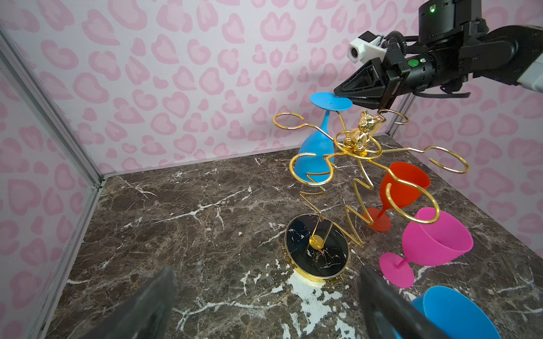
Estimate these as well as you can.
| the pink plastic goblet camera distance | 32cm |
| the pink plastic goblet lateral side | Right |
